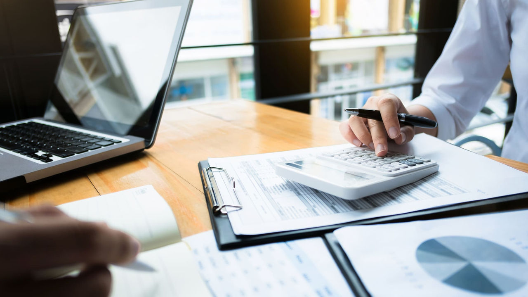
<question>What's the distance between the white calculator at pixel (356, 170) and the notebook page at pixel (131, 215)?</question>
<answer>25.0 cm</answer>
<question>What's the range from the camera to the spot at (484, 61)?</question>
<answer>86.0 cm</answer>
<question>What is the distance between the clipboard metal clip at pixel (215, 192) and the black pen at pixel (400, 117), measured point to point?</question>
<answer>29.3 cm</answer>
